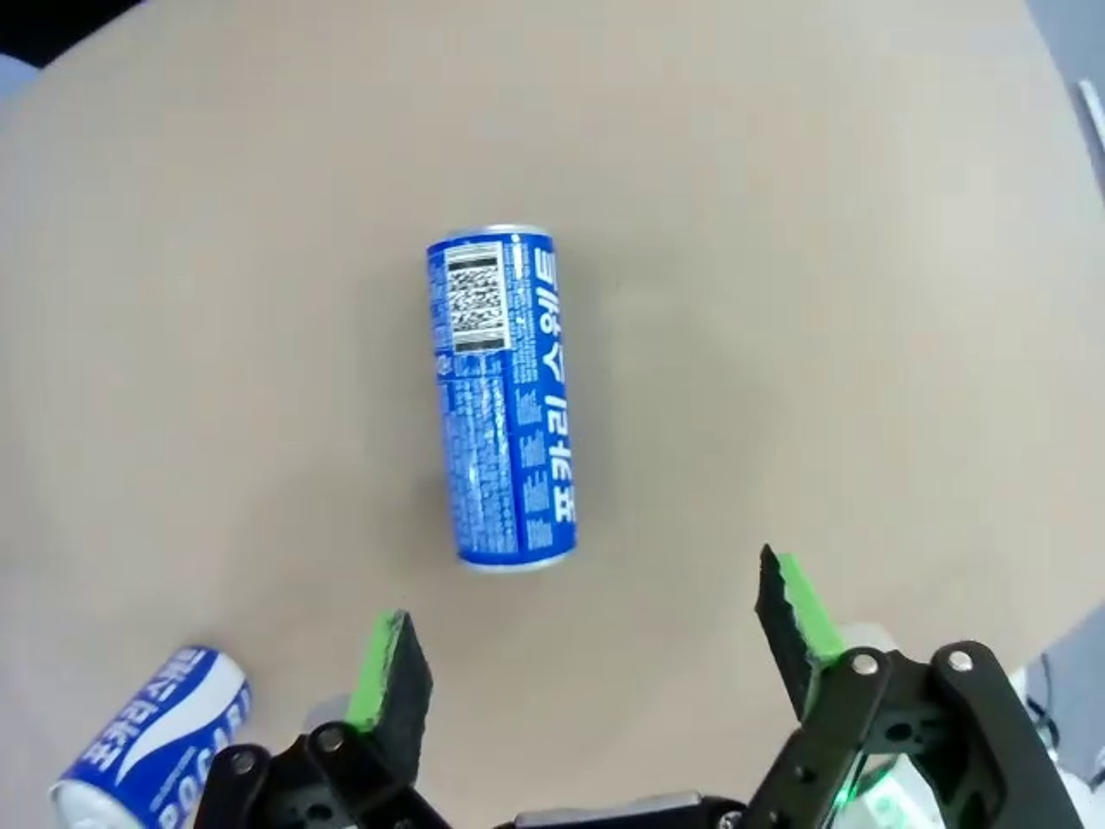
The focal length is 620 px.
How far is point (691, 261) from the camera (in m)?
0.29
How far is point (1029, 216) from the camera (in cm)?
30.9
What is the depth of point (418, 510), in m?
0.29
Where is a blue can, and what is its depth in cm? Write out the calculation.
Location: (492, 275)
Edge pixels: (488, 227), (519, 569)
Apparent size = sqrt((519 - 488)**2 + (569 - 227)**2) = 343 px
Physical size ~ 13.5 cm
Depth = focal length * physical size / apparent size = 620 * 13.5 / 343 = 24.4 cm
